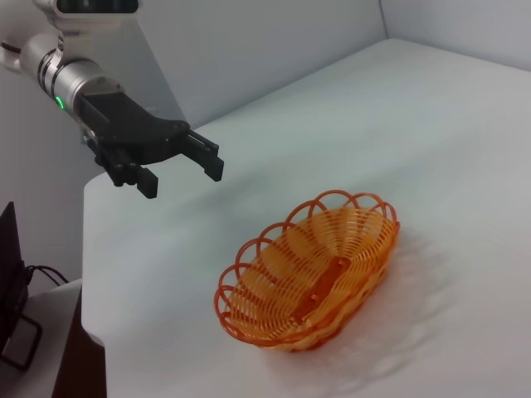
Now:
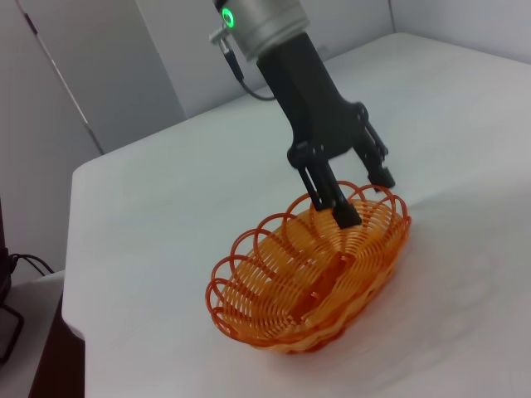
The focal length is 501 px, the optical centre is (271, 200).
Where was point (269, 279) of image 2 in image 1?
[272, 284]
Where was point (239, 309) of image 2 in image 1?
[245, 313]
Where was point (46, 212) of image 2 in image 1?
[59, 224]
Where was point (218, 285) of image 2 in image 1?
[225, 292]
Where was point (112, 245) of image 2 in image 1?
[125, 256]
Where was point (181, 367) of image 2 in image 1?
[193, 368]
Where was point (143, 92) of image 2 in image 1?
[148, 105]
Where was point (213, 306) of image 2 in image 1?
[221, 311]
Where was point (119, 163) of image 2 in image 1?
hidden
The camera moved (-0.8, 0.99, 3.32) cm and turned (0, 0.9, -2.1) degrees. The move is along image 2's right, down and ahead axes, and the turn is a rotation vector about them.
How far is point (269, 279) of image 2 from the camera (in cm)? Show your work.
Match in image 1: (272, 284)
Lens distortion: small
With the camera's turn undone = (272, 284) rotated by (0, -0.9, 2.1) degrees = (261, 284)
Shift in x = 261 − 269 = -8 px, too small to triangulate
Depth by eye ≈ 42.3 cm
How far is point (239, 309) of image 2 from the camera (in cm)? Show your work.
Match in image 1: (245, 313)
Lens distortion: small
With the camera's turn undone = (245, 313) rotated by (0, -0.9, 2.1) degrees = (233, 312)
Shift in x = 233 − 239 = -6 px, too small to triangulate
Depth by eye ≈ 39.5 cm
